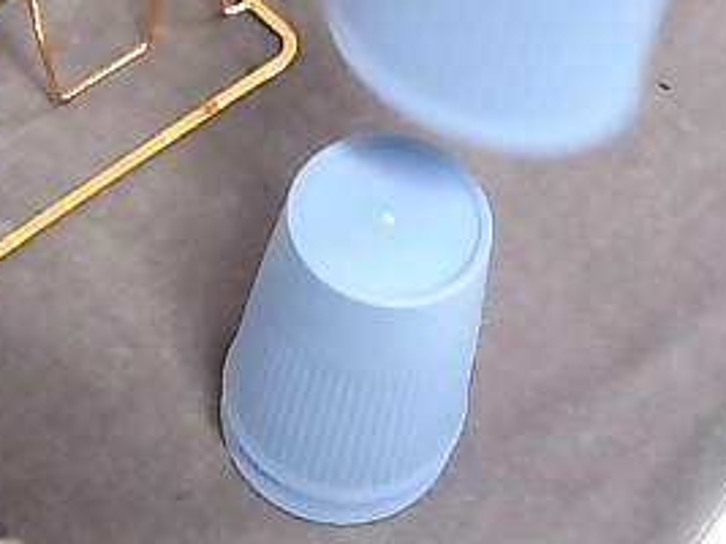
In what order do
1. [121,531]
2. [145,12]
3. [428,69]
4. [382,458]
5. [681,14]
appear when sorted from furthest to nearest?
[681,14] → [145,12] → [121,531] → [382,458] → [428,69]

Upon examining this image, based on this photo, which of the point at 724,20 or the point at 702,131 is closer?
the point at 702,131

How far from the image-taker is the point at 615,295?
48.6 cm

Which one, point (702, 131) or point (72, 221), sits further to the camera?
point (702, 131)

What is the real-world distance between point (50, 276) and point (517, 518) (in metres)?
0.189

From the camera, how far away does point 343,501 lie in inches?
16.05

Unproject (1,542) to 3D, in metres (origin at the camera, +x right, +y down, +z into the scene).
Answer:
(-0.113, 0.085, 0.400)

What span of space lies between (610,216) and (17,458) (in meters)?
0.248

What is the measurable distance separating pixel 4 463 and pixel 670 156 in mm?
296

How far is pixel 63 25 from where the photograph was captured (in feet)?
1.697

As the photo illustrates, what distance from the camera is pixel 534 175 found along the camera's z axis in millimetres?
512

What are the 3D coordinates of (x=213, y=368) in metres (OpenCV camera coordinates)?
(-0.053, 0.035, 0.447)

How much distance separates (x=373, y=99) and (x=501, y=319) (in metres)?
0.114

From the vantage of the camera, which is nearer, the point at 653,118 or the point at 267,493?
the point at 267,493

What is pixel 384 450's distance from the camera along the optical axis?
0.384 meters

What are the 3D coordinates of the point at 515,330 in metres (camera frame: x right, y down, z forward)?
(0.059, 0.023, 0.472)

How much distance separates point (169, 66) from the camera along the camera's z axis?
1.687 ft

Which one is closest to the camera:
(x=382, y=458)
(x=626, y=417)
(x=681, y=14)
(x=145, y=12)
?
(x=382, y=458)

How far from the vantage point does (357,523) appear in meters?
0.423

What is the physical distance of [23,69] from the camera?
1.650 feet

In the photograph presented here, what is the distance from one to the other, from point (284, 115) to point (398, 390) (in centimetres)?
18.7

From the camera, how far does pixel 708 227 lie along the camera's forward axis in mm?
510

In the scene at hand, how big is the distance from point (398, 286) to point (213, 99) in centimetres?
20.8
